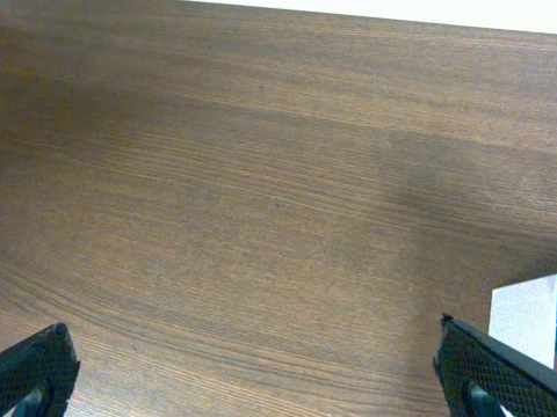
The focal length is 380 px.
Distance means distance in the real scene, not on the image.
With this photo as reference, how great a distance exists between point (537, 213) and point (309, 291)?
226 millimetres

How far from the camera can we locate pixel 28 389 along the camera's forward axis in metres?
0.074

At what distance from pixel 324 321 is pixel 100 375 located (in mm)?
218

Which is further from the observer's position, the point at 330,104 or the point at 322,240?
the point at 330,104

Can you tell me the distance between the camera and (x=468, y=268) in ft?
1.152

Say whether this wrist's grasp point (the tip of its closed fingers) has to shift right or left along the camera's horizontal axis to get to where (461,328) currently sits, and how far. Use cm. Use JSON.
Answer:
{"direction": "right", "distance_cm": 4.8}

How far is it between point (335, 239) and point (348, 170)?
2.92 inches

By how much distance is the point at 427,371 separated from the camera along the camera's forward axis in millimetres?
326

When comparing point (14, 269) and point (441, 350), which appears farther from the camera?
point (14, 269)

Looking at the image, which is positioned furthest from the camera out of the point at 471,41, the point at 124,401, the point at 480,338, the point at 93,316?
the point at 471,41

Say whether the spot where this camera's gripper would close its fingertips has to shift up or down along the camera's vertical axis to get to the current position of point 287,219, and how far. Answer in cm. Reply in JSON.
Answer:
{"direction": "up", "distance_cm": 2.3}

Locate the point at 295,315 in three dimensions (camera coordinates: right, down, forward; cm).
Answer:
(1.5, 9.9, 35.0)

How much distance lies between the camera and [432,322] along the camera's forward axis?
0.339 metres

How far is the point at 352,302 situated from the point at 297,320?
53 millimetres

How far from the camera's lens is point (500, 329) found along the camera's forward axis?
1.032ft

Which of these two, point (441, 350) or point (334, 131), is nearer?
point (441, 350)

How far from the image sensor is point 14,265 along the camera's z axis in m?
0.390

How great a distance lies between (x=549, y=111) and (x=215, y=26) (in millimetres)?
389

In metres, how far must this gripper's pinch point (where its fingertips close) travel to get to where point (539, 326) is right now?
0.249

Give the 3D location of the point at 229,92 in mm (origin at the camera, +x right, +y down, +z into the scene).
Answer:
(-58, -136, 439)

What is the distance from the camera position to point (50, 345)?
82 millimetres

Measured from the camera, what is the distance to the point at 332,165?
39.6cm

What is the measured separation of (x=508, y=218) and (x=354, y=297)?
0.538ft

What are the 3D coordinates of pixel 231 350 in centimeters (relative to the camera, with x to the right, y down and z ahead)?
(-4.4, 13.1, 34.5)

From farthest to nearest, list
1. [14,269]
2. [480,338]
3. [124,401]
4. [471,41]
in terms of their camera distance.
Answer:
[471,41] → [14,269] → [124,401] → [480,338]

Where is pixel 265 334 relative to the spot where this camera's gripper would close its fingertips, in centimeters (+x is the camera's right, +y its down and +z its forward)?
(-0.7, 8.2, 25.2)

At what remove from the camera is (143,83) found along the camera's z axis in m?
0.454
